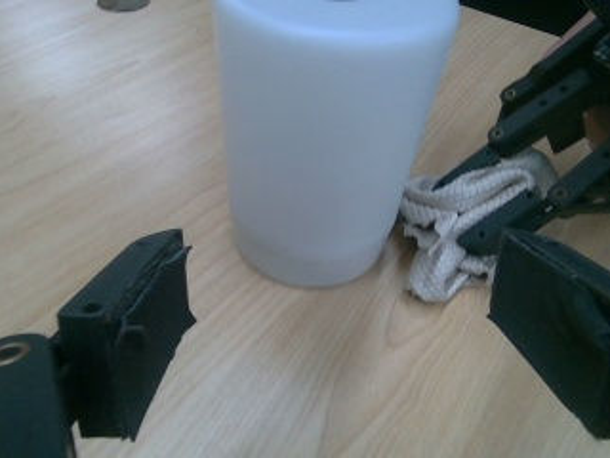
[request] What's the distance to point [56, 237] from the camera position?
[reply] 20.6 centimeters
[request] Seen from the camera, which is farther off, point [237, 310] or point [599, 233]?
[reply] Point [599, 233]
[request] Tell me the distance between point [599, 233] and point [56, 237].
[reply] 29.8 centimeters
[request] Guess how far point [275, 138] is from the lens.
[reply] 14.2 centimeters
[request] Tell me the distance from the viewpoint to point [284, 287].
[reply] 19.8 centimeters
